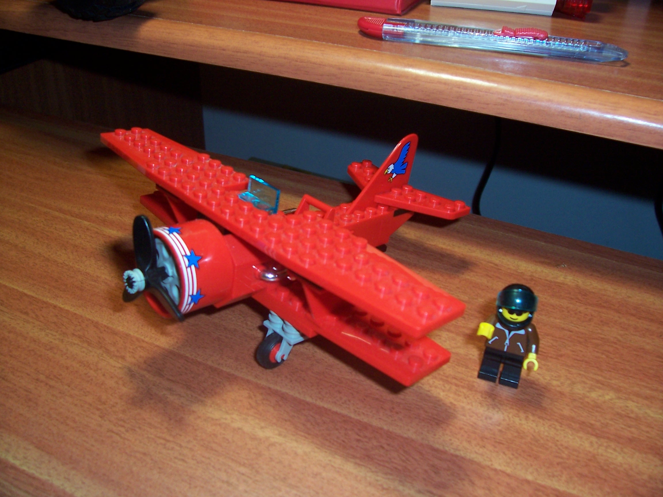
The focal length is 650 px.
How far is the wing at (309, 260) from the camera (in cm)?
23.4
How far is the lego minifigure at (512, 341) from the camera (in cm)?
23.5
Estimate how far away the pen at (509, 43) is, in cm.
33.1
